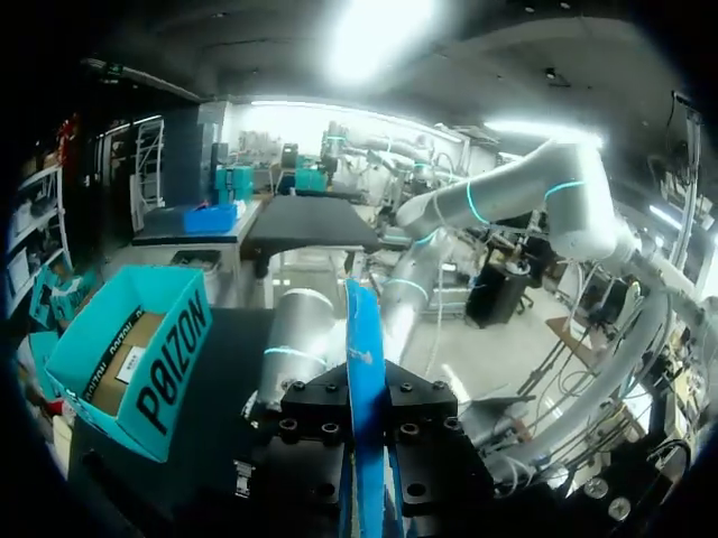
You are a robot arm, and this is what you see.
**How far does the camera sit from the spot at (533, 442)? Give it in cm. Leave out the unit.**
61

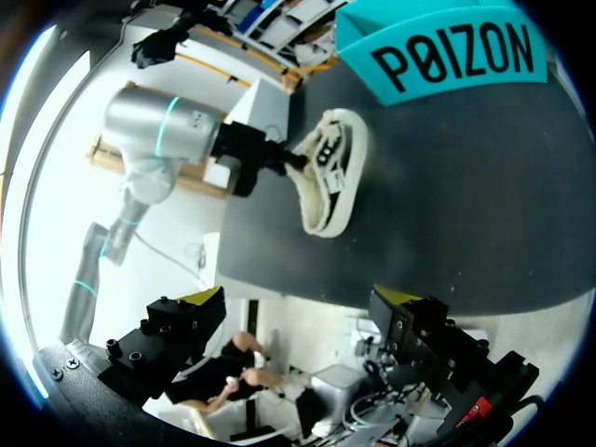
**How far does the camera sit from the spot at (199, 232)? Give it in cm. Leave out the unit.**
149

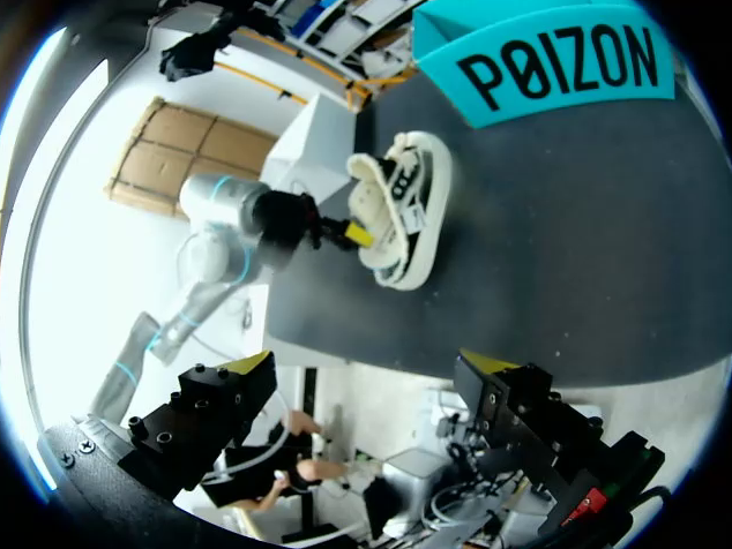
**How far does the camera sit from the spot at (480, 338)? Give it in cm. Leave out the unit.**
26

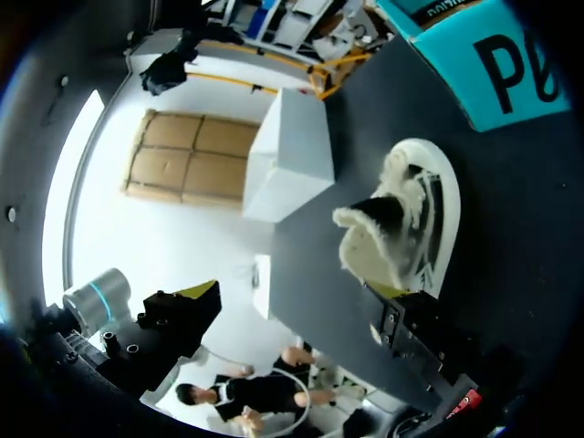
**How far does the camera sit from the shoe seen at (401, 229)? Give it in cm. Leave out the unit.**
15

